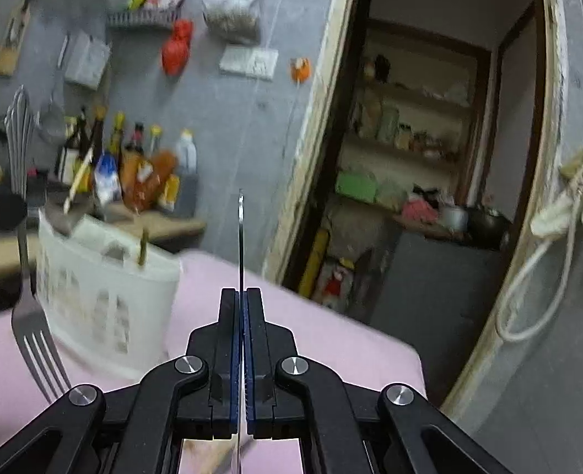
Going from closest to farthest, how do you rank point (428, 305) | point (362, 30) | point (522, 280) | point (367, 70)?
point (522, 280)
point (428, 305)
point (362, 30)
point (367, 70)

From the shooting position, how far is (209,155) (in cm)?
97.2

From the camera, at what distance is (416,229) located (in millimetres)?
1253

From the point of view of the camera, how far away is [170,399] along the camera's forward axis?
0.215 ft

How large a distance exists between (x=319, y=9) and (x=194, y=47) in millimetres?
418

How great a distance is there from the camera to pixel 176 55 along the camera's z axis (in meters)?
0.883

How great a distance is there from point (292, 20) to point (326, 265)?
4.901 feet

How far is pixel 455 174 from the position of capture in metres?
2.021

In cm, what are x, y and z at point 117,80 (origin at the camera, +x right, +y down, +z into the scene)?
(-61.1, -56.1, 100.7)

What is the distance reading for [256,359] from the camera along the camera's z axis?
8.6 centimetres

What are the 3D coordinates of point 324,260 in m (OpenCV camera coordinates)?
(0.210, 0.147, 2.122)

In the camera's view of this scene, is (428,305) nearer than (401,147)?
Yes

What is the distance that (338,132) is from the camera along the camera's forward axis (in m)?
1.821

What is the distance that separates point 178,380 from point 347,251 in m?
2.158

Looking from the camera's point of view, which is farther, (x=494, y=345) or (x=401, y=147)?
(x=401, y=147)

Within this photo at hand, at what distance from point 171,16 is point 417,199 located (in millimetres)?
1627

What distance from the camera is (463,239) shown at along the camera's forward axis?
1249 mm

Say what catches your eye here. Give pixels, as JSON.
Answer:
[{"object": "table knife", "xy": [239, 238]}]
